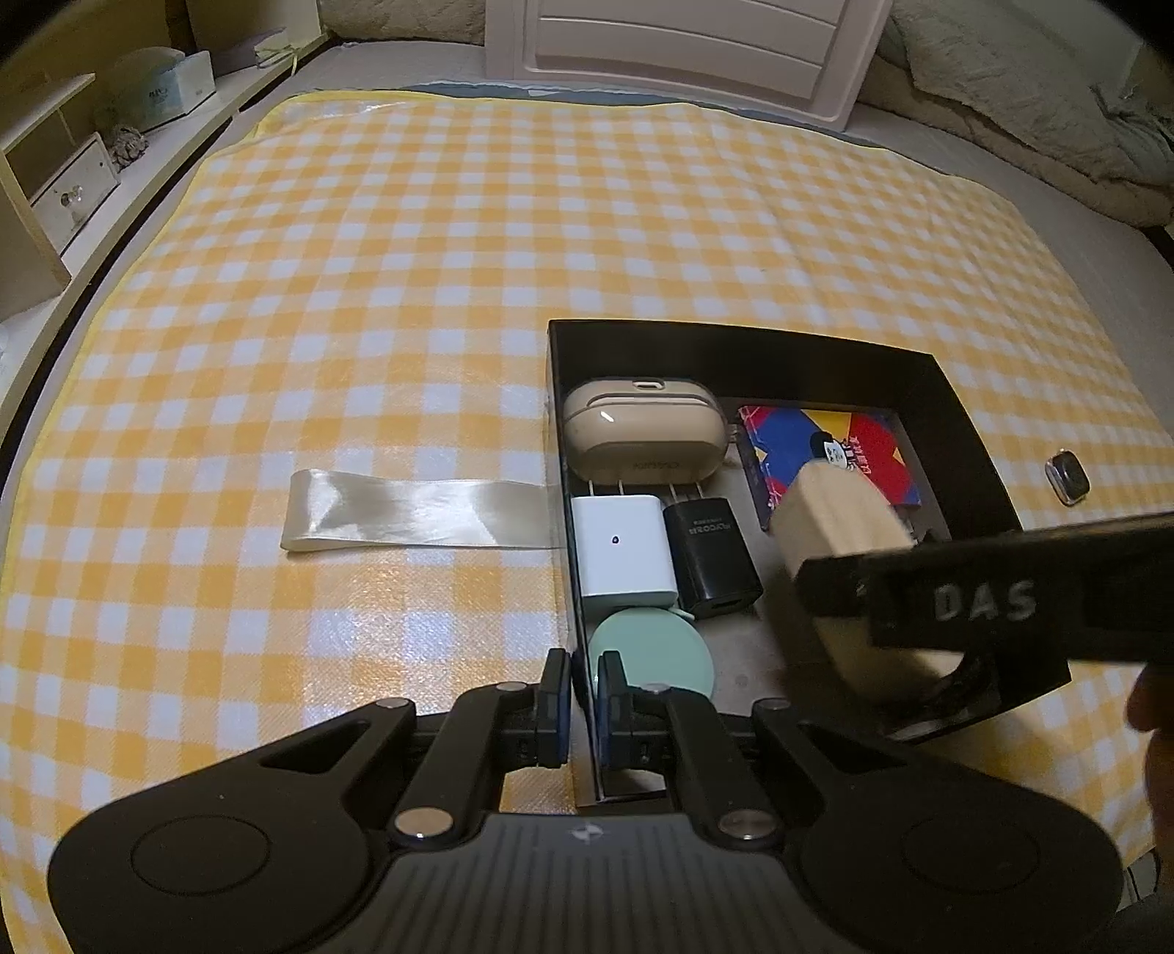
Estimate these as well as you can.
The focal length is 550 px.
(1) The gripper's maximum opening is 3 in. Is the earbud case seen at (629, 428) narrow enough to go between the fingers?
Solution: Yes.
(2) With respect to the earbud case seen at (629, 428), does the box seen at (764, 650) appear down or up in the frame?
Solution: Down.
